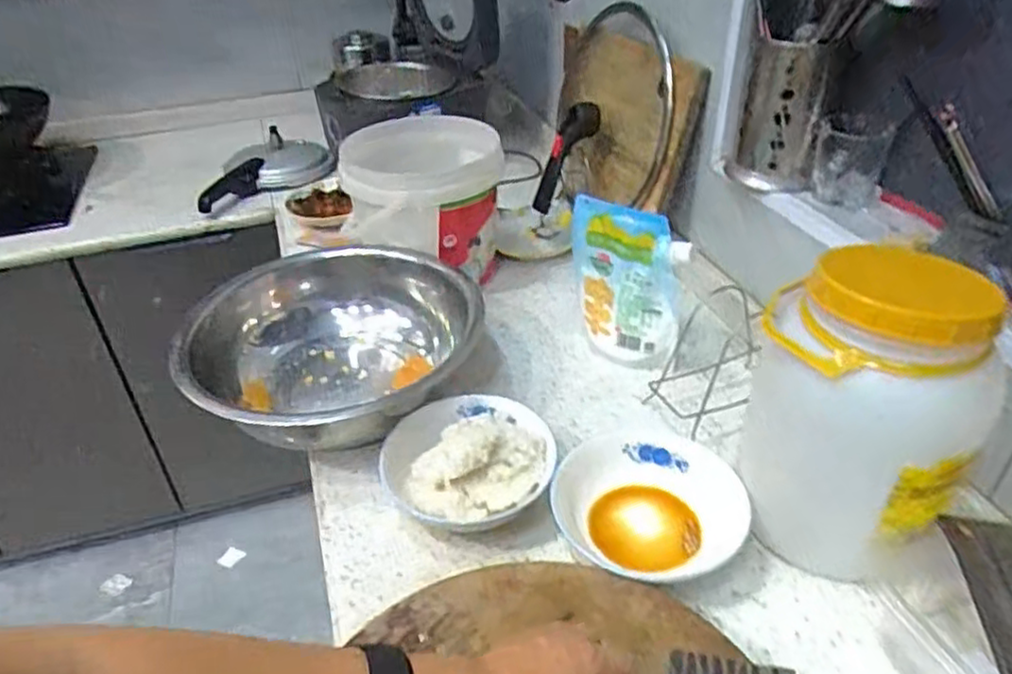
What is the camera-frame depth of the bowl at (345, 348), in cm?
86.8
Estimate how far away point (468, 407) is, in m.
0.69
